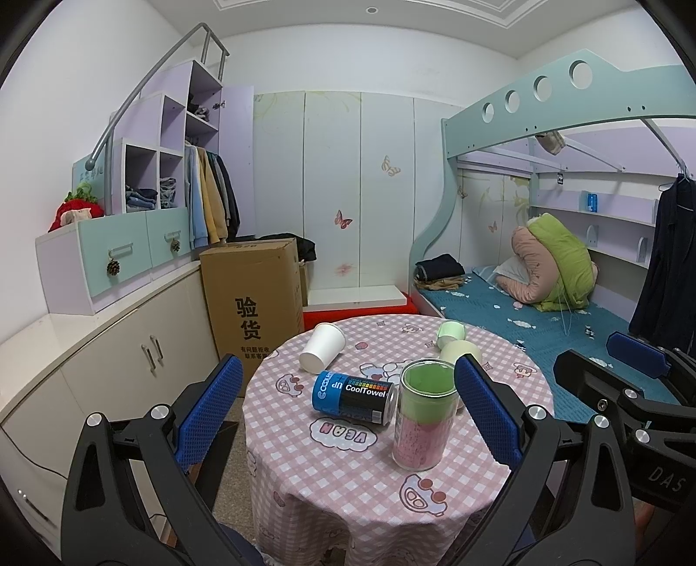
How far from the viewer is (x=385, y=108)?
1.622 metres

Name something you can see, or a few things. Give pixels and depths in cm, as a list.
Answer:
- blue can (355, 396): 33.5 cm
- cardboard box (255, 301): 117.9 cm
- round table (348, 479): 25.4 cm
- white paper cup (322, 353): 47.0 cm

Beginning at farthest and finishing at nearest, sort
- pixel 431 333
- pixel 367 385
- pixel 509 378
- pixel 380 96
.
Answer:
1. pixel 380 96
2. pixel 431 333
3. pixel 509 378
4. pixel 367 385

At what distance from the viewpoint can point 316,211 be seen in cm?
178.8

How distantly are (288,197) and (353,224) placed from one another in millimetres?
489

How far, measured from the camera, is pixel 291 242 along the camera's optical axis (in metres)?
1.293

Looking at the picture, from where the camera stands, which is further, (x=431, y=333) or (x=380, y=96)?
(x=380, y=96)

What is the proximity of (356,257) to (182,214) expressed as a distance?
1.195 m

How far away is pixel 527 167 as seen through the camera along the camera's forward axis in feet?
5.791

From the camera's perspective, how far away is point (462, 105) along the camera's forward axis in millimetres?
1646

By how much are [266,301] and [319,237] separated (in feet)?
2.568

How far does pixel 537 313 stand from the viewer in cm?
127.5

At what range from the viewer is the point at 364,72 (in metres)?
1.529

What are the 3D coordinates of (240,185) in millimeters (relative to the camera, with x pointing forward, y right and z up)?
(1612, -729, 638)

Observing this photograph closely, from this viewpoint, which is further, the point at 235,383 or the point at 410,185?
the point at 410,185

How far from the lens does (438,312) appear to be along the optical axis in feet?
4.777

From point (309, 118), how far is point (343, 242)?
92.5 centimetres

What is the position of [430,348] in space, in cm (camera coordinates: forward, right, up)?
(54.8, 17.7, -14.6)
